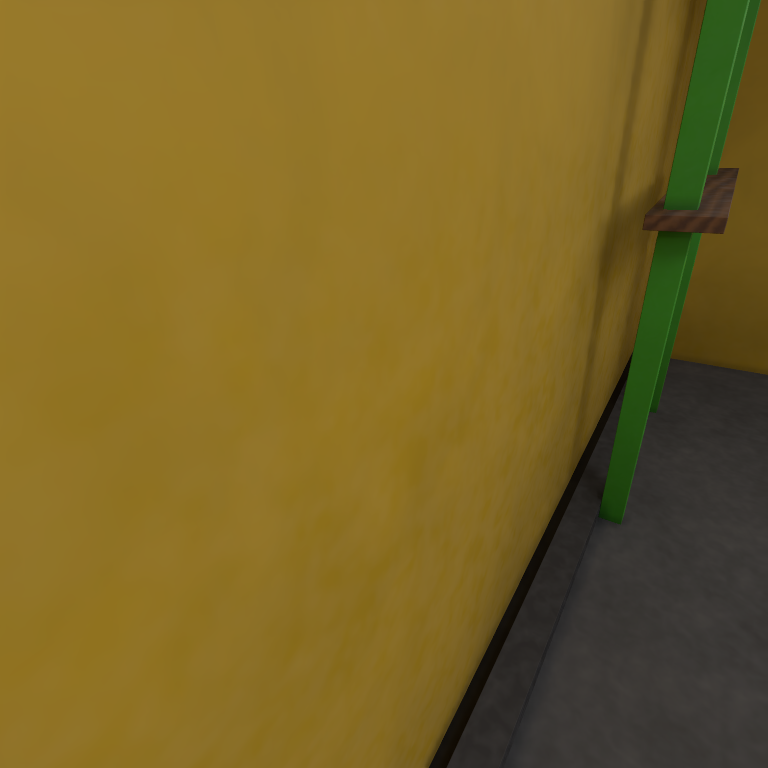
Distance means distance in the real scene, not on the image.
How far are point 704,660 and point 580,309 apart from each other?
104.4 centimetres

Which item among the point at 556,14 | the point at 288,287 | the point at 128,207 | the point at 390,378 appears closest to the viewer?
the point at 128,207

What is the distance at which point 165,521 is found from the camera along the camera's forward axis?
0.346 m

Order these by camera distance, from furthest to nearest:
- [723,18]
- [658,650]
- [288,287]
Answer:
[658,650] → [723,18] → [288,287]

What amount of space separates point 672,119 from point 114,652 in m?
2.731

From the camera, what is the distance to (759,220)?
2.413 meters

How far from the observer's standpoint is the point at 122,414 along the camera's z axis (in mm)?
300

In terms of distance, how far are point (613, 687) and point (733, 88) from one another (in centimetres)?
208.5

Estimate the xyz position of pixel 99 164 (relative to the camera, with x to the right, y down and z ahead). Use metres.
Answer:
(-0.156, -0.121, 0.258)

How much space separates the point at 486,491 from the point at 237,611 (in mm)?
679

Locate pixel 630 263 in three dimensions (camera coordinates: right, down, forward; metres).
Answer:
(1.078, -0.527, 2.051)

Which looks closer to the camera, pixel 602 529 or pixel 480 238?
pixel 480 238

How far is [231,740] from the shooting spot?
1.538ft

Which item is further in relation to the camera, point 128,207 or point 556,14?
point 556,14

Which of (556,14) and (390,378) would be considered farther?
(556,14)

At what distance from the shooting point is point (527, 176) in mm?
795

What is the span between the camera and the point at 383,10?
416mm

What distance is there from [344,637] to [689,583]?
4.650ft

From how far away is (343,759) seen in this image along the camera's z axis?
70.4 centimetres

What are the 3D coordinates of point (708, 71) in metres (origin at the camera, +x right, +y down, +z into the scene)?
(0.766, -0.737, 1.106)

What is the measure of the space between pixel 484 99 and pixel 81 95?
513 mm

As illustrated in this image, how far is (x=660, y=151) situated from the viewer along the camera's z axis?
2.045 metres

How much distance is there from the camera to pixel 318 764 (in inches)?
25.18
